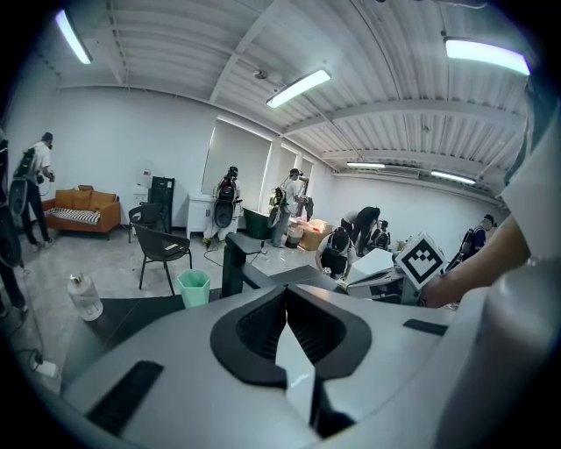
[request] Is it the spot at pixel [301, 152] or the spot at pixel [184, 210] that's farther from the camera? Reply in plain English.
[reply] I think the spot at pixel [301, 152].
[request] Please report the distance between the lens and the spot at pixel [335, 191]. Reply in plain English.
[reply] Roughly 499 centimetres.
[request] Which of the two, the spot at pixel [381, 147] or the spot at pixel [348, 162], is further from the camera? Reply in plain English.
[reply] It's the spot at pixel [348, 162].
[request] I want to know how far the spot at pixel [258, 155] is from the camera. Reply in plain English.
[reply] Looks like 319 centimetres.
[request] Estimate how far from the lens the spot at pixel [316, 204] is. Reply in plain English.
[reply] Roughly 486 centimetres.
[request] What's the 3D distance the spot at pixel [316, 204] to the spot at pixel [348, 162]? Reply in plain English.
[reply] 187 centimetres or so.
